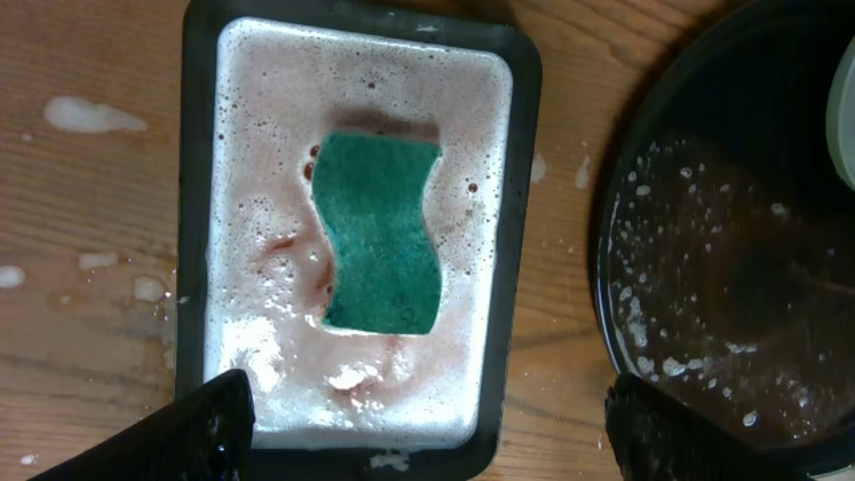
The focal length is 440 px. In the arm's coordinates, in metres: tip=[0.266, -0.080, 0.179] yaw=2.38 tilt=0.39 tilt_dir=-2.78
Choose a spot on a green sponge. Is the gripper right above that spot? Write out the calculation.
Green sponge: pixel (372, 169)
Where the gripper would land: (380, 271)
Offset right in the picture ≈ -0.004 m
Offset up in the picture ≈ 0.058 m
Picture right, in the arm's axes = (cos(yaw), sin(yaw)) = (cos(2.38), sin(2.38)) = (-0.724, 0.690)
Picture up, in the arm's axes = (-sin(yaw), cos(yaw)) = (-0.690, -0.724)
Move = offset right * picture right + offset up * picture up = -0.004 * (-0.724, 0.690) + 0.058 * (-0.690, -0.724) = (-0.037, -0.045) m
Goal = tip + move = (0.266, -0.080) + (-0.037, -0.045) = (0.229, -0.125) m
Distance to move = sqrt((-0.037)^2 + (-0.045)^2) = 0.058 m
Lined up (within 0.02 m)? 0.058 >= 0.02, so no
